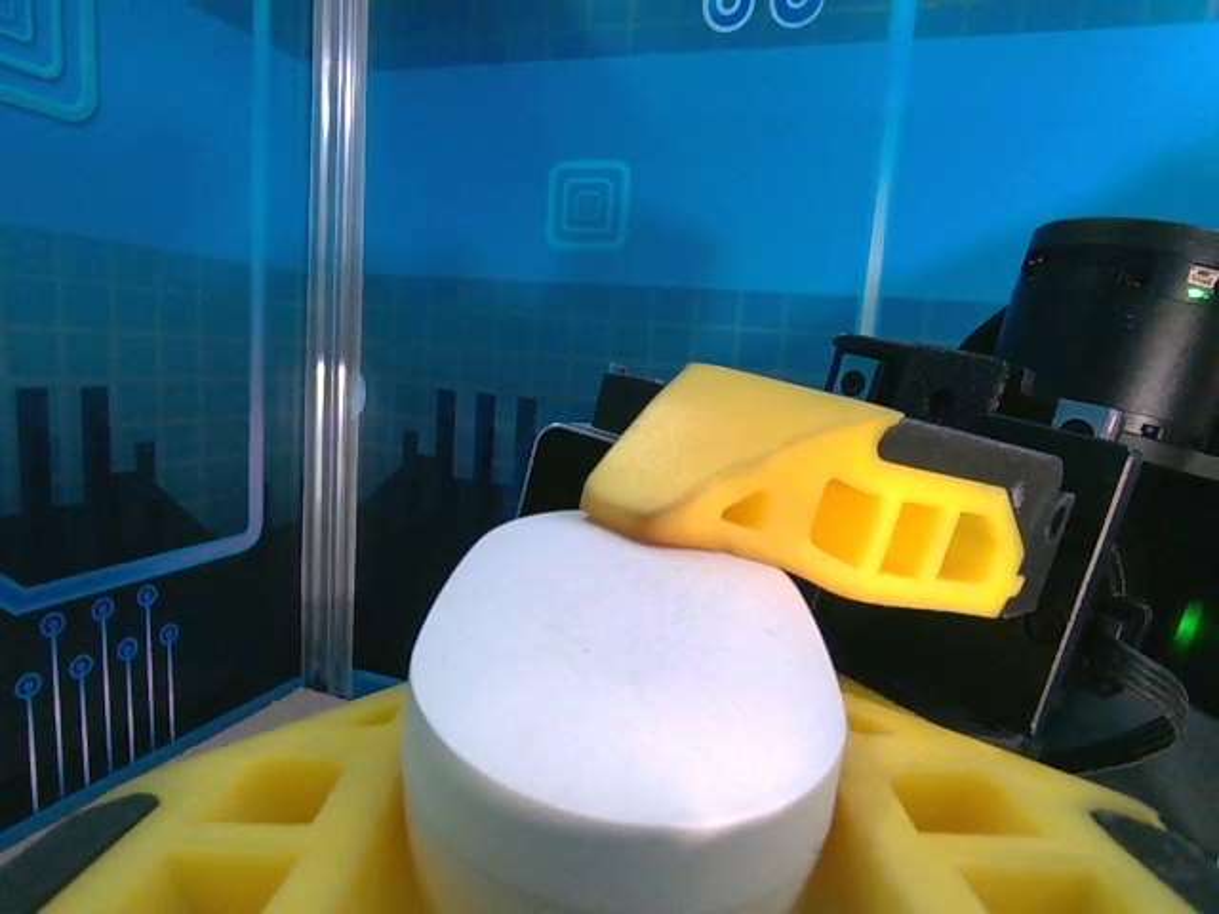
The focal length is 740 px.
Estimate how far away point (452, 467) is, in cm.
72.5
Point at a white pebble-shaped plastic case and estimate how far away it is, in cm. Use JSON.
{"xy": [629, 718], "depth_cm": 5.4}
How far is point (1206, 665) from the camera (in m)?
0.193
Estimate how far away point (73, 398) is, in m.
0.525
